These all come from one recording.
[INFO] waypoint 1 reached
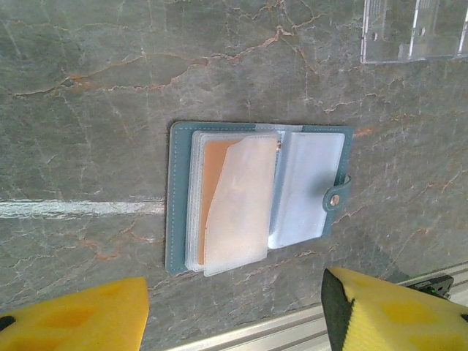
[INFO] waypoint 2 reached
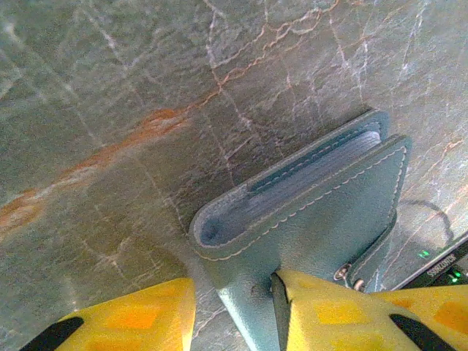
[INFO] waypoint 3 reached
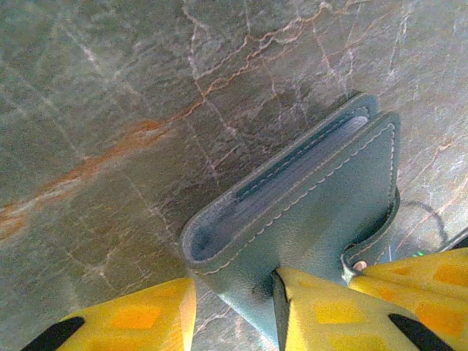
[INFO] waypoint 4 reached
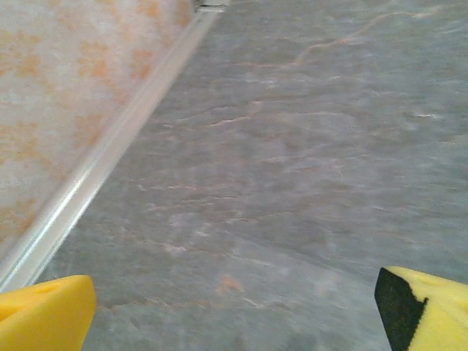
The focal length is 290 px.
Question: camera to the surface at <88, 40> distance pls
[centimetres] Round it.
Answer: 36

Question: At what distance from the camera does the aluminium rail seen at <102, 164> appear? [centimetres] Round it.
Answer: 33

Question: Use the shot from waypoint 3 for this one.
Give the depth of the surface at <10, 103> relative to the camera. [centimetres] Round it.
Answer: 5

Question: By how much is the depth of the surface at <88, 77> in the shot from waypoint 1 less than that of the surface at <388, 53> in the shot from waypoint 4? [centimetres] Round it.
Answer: 20

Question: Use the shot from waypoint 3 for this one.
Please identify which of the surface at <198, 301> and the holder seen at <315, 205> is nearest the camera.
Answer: holder seen at <315, 205>

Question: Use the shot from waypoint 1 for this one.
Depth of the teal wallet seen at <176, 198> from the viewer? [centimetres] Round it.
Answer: 18

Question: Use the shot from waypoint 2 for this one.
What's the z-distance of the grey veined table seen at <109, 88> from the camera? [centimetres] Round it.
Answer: 5

